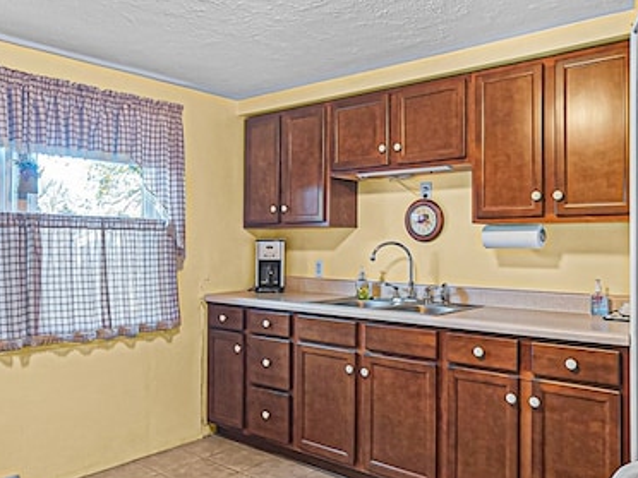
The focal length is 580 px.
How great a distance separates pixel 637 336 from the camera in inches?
86.0

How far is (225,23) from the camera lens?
2667mm

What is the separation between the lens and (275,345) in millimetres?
3357

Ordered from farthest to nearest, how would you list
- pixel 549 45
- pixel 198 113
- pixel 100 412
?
pixel 198 113
pixel 100 412
pixel 549 45

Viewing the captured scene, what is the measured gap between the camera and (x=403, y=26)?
2709 millimetres

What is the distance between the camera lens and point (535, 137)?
8.89 ft

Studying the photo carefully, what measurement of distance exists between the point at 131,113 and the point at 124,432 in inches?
72.3

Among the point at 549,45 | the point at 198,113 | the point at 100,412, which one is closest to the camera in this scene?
the point at 549,45

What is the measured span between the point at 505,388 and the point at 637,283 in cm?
68

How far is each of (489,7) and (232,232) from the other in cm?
221

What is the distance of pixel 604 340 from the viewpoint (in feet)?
7.30

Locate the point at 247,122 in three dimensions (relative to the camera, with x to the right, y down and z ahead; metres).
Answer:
(-0.49, -0.80, 4.00)

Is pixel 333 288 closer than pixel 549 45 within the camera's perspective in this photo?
No

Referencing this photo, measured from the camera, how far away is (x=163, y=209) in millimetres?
3490

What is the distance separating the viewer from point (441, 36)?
283 centimetres

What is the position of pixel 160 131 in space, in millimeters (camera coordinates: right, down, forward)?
(-944, -641, 3475)

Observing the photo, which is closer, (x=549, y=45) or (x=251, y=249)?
(x=549, y=45)

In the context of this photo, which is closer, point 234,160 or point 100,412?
point 100,412

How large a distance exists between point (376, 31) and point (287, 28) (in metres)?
0.42

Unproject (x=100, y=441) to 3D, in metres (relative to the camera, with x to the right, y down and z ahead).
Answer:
(-1.22, 1.13, 3.21)

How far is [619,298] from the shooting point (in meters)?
2.72

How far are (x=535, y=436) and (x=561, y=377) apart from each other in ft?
0.91

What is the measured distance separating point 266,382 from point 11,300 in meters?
1.43
